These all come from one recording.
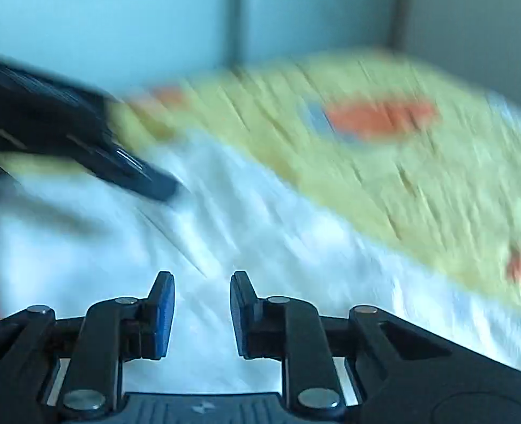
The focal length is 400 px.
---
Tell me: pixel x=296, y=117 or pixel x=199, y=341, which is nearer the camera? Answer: pixel x=199, y=341
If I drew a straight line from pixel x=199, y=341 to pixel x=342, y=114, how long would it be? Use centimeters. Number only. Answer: 35.9
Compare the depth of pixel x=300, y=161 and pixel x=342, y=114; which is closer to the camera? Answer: pixel x=300, y=161
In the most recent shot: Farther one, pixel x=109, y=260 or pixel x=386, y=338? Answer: pixel x=109, y=260
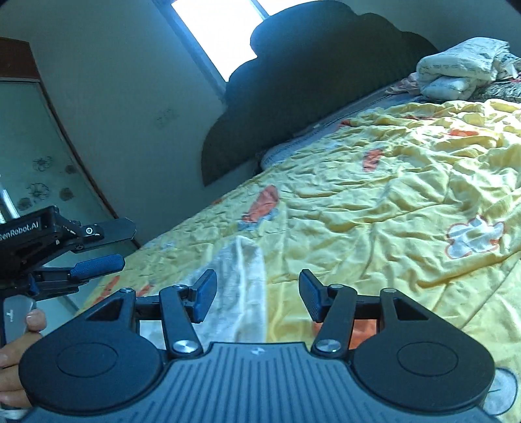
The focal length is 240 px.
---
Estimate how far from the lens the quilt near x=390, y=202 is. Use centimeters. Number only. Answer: 28.0
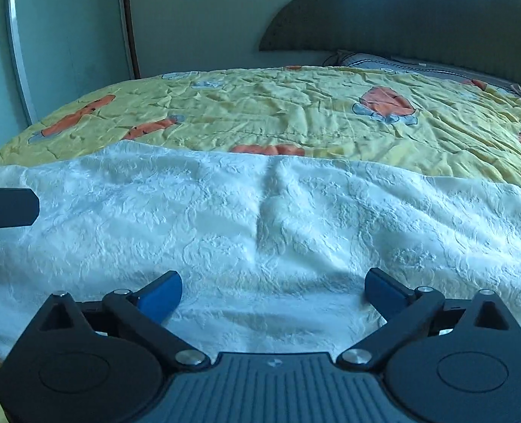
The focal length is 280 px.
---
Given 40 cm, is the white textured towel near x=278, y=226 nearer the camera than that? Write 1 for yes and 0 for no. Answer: 1
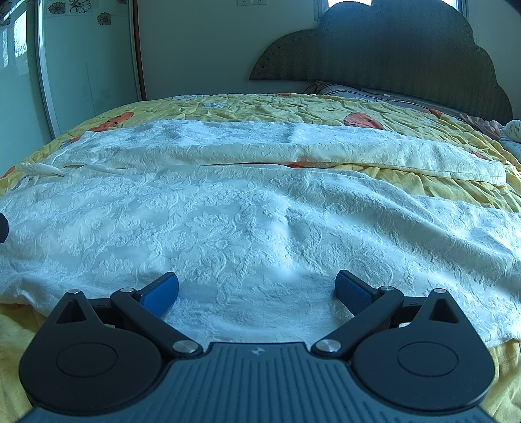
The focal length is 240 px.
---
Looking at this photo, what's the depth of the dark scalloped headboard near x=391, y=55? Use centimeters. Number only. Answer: 104.1
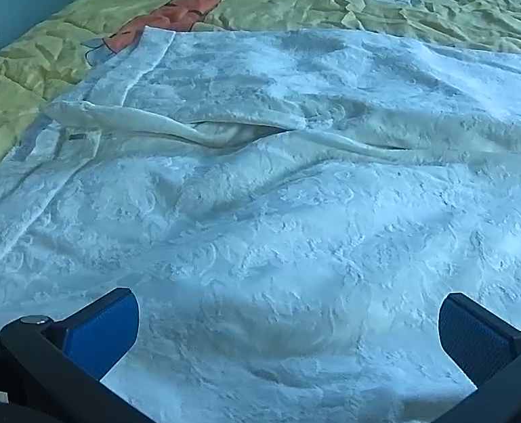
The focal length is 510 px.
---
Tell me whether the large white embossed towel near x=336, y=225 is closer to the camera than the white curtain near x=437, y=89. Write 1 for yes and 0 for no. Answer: 1
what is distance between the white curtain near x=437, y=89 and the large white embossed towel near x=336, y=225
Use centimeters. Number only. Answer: 17.3
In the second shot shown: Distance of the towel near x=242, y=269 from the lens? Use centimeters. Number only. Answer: 25.9
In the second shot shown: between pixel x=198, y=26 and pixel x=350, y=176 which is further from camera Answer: pixel x=198, y=26
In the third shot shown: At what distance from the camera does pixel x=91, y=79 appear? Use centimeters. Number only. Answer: 109.0
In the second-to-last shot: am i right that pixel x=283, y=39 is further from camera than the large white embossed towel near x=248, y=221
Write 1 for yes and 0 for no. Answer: 1
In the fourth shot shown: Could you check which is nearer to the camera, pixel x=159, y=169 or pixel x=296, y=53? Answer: pixel x=159, y=169
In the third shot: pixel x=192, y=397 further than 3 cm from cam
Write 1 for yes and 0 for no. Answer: 1
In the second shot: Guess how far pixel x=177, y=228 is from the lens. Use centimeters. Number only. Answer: 87.8
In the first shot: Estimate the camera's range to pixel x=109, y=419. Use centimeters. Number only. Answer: 5.1
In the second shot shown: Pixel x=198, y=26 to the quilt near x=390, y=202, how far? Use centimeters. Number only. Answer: 167.8
